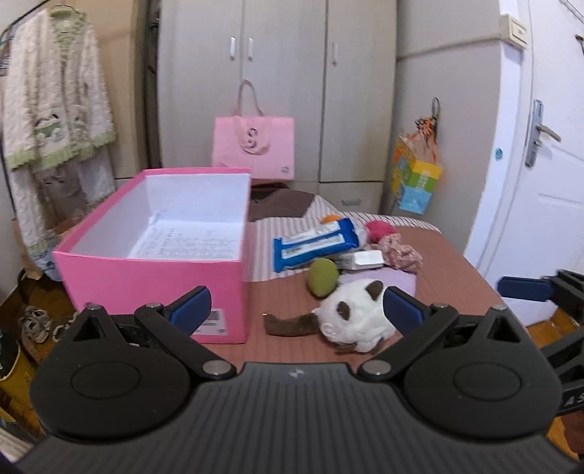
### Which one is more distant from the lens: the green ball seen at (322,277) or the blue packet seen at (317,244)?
The blue packet is deeper.

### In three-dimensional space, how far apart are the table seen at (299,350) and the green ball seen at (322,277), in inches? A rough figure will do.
About 4 in, straight-line.

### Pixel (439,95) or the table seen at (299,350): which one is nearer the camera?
Looks like the table seen at (299,350).

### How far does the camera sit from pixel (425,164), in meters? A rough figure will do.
It's about 0.77 m away.

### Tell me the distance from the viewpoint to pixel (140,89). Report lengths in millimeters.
Depth: 963 mm.

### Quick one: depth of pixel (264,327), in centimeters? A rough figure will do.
28 cm from the camera.

